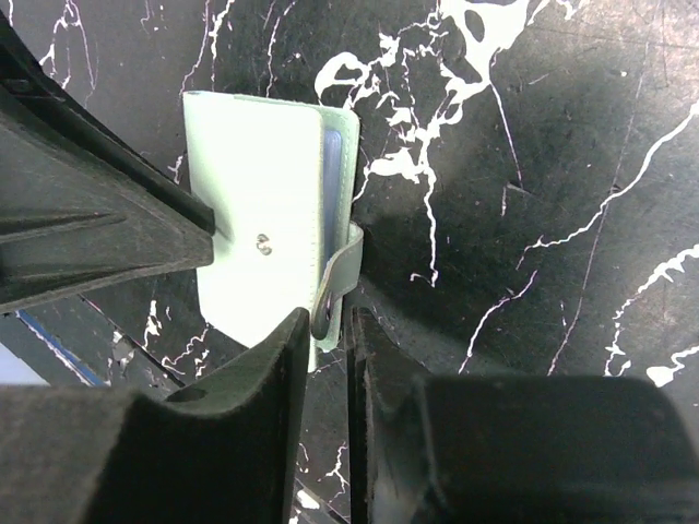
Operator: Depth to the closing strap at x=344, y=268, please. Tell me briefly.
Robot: Along the camera's viewing axis, the closing strap at x=344, y=268 is 15.6 cm out.
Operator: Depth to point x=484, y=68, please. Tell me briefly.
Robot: Along the camera's viewing axis, point x=484, y=68 is 13.2 cm out.
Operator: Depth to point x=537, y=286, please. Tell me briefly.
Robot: Along the camera's viewing axis, point x=537, y=286 is 14.7 cm out.
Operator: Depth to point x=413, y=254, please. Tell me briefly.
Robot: Along the camera's viewing axis, point x=413, y=254 is 16.5 cm out.
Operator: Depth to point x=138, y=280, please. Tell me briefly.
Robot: Along the camera's viewing axis, point x=138, y=280 is 25.2 cm out.
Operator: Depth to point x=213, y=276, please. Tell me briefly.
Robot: Along the camera's viewing axis, point x=213, y=276 is 19.1 cm out.
